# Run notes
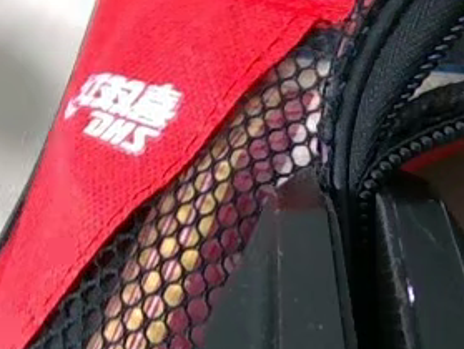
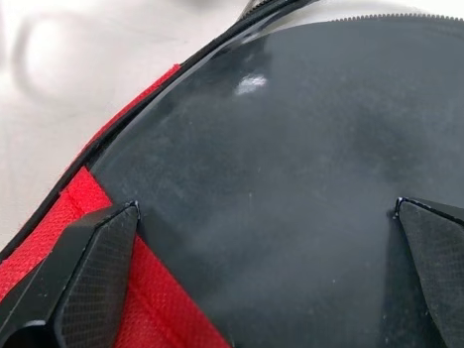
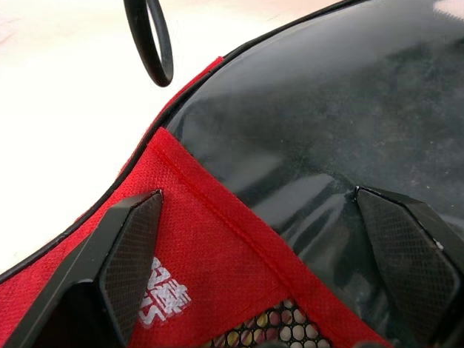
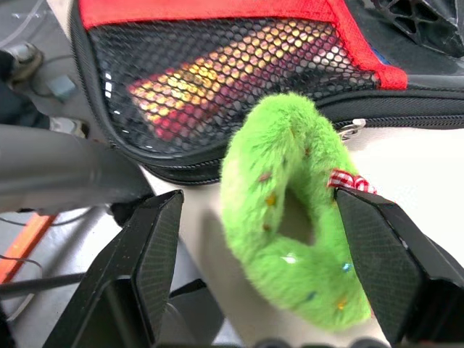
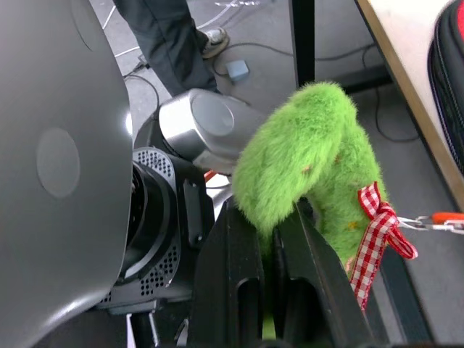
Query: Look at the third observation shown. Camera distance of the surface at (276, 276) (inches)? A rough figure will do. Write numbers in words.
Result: four inches
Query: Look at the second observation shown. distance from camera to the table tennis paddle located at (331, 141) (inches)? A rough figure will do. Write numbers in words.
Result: four inches
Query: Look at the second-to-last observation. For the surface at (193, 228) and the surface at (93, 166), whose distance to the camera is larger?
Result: the surface at (93, 166)
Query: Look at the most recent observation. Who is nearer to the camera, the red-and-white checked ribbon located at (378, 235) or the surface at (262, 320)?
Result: the surface at (262, 320)
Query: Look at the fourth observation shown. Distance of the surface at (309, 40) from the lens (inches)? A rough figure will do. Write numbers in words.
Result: five inches
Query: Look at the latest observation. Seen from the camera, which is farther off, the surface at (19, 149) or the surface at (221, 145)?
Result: the surface at (221, 145)
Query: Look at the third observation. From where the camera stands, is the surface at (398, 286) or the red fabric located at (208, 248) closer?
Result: the surface at (398, 286)
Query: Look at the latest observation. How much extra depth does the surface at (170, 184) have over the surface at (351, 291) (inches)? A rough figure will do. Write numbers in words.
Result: six inches
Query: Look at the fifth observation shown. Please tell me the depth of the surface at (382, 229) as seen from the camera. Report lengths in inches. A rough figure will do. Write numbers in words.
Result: four inches
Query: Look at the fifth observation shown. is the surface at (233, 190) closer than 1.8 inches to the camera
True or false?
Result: false
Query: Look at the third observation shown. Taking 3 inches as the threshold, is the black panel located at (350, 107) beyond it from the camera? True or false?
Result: true
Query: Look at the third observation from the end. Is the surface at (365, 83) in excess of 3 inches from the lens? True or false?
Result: true
